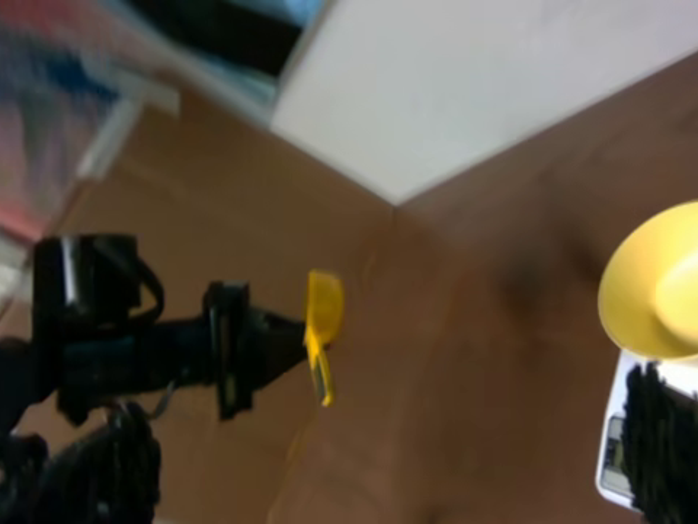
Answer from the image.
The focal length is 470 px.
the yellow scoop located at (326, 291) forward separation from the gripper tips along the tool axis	303mm.
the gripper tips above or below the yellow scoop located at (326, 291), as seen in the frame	Below.
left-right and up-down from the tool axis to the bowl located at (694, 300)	Right by 233mm, down by 97mm.
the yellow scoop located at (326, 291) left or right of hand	Left.
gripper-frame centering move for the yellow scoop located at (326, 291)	Left by 43mm, down by 132mm.
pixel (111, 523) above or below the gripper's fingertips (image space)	Below.
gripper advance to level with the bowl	227mm.
